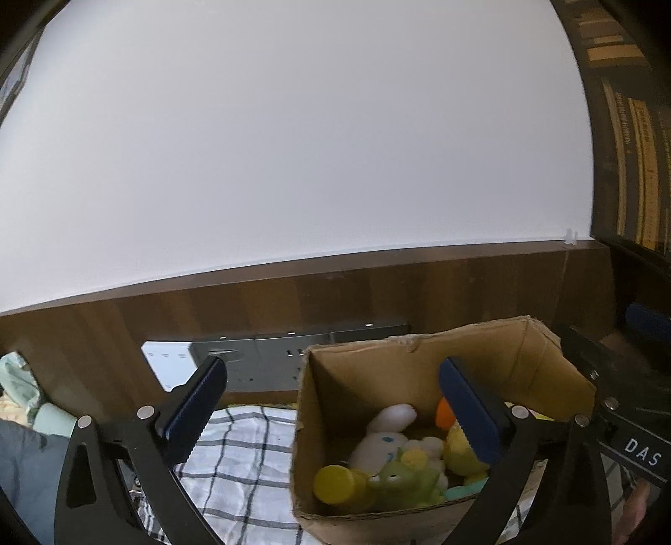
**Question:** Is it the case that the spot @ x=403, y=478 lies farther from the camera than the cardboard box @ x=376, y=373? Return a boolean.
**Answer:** false

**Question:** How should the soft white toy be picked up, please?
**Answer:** Please grip it gently around its body.

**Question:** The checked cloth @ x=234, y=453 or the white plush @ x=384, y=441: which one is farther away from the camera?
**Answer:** the checked cloth

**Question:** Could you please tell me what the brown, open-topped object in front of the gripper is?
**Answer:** A cardboard box, with toys inside.

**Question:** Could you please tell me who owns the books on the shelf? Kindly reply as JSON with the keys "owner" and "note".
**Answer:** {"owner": null, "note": "Sorry, the photo can't show who owns the books."}

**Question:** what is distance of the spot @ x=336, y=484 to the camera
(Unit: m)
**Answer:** 0.131m

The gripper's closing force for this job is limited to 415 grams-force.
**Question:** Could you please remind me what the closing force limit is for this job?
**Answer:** The closing force limit is 415 grams-force.

